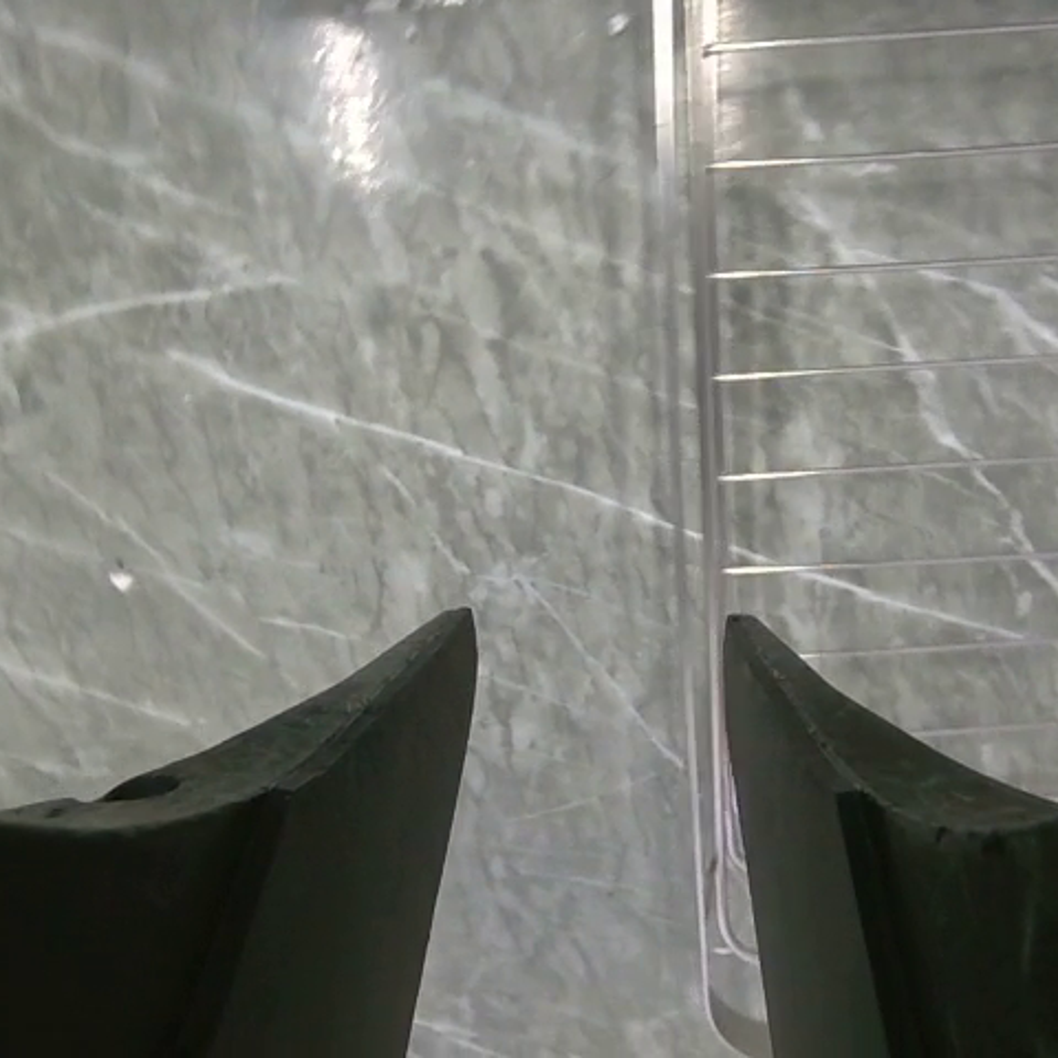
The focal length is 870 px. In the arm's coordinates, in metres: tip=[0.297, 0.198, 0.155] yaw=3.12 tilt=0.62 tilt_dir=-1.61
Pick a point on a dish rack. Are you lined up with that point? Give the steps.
Dish rack: pixel (757, 186)
Spot straight below the gripper: (608, 470)
Error right in the picture: about 0.047 m
Error up in the picture: about 0.089 m
Picture right, in the arm's axes = (cos(yaw), sin(yaw)) = (cos(3.12), sin(3.12)) = (-1.000, 0.022)
Picture up, in the arm's axes = (-sin(yaw), cos(yaw)) = (-0.022, -1.000)
Move = error right * picture right + error up * picture up = 0.047 * (-1.000, 0.022) + 0.089 * (-0.022, -1.000) = (-0.049, -0.088) m
New position = tip + move = (0.297, 0.198) + (-0.049, -0.088) = (0.248, 0.110) m
Distance to move = sqrt((-0.049)^2 + (-0.088)^2) = 0.101 m
Lined up (within 0.02 m)? 0.101 >= 0.02, so no
